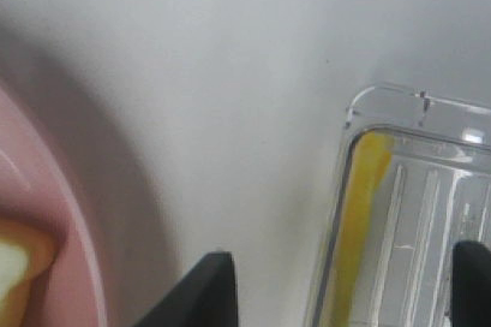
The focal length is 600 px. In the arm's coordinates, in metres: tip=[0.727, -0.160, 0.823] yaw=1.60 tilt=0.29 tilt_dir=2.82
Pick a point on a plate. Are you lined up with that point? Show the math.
Plate: pixel (9, 172)
Where the gripper would land: (305, 200)
Gap right in the picture ~ -0.090 m
Gap up in the picture ~ 0.013 m
Picture right, in the arm's axes = (cos(yaw), sin(yaw)) = (cos(1.60), sin(1.60)) = (-0.029, 1.000)
Picture up, in the arm's axes = (-sin(yaw), cos(yaw)) = (-1.000, -0.029)
Move = gap right * picture right + gap up * picture up = -0.090 * (-0.029, 1.000) + 0.013 * (-1.000, -0.029) = (-0.010, -0.090) m
Goal = tip + move = (0.727, -0.160) + (-0.010, -0.090) = (0.717, -0.250) m
Distance to move = sqrt((-0.010)**2 + (-0.090)**2) = 0.091 m
Lined up (within 0.02 m)? 0.091 >= 0.02, so no
